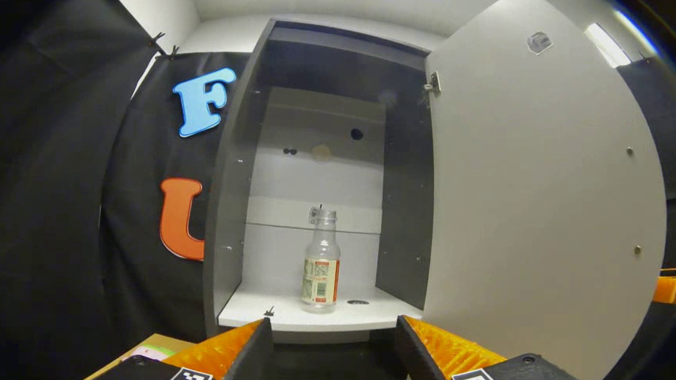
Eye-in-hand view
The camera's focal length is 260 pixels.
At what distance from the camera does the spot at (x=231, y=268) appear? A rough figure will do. Looks like 39 centimetres.
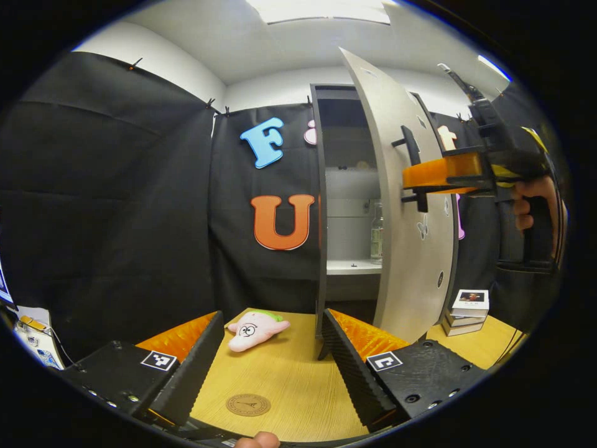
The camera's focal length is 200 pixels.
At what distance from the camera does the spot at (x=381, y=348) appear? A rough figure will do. Looks like 8 centimetres.
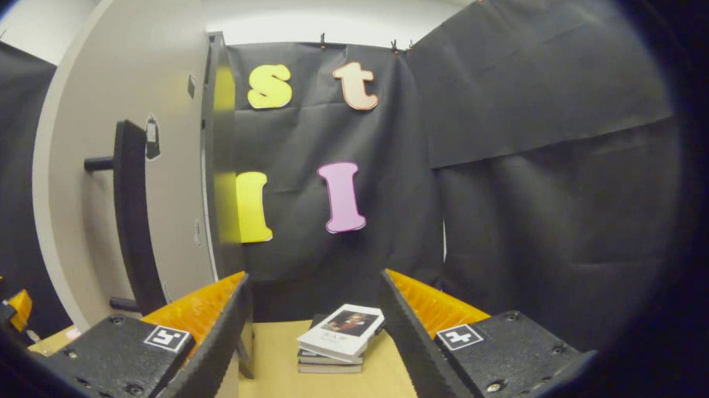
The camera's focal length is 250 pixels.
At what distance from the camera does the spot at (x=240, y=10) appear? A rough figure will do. Looks like 89 centimetres.
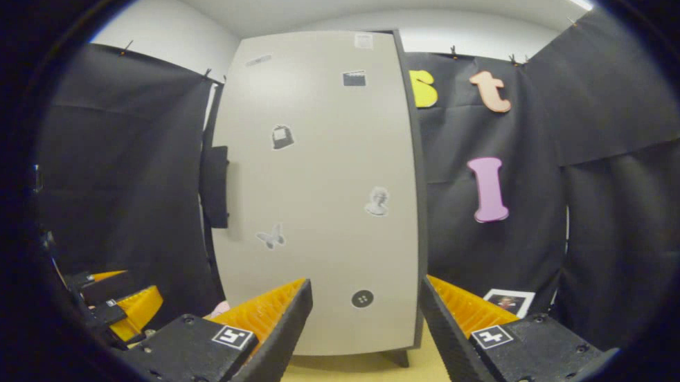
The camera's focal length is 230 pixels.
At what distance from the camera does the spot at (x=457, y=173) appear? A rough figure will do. Looks like 84 centimetres.
